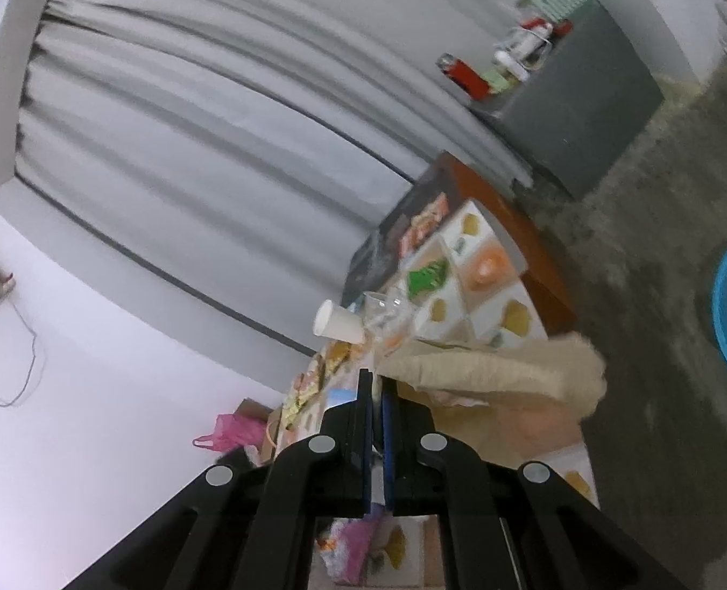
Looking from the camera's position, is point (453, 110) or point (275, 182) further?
point (275, 182)

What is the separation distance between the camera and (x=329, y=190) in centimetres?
117.3

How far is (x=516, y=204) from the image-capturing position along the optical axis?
1179 mm

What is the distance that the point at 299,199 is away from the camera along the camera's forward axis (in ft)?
3.809

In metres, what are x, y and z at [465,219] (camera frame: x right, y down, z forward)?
(0.156, -0.117, 0.484)

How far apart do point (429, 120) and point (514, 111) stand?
34.2 centimetres

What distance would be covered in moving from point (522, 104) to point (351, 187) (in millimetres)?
621

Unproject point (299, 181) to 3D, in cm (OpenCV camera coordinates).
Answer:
(-23.7, -41.8, 116.0)

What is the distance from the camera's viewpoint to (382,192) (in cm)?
109.4

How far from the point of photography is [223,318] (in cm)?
149.2

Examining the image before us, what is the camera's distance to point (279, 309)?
1.477 m

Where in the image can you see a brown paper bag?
(501, 371)

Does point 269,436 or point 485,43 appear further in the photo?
point 269,436

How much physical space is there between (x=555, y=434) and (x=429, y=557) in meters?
0.162

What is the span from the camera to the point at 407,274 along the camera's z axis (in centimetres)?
57.2

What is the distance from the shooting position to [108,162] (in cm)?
103.6

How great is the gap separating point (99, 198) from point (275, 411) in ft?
4.333

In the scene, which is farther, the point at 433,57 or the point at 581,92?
the point at 433,57
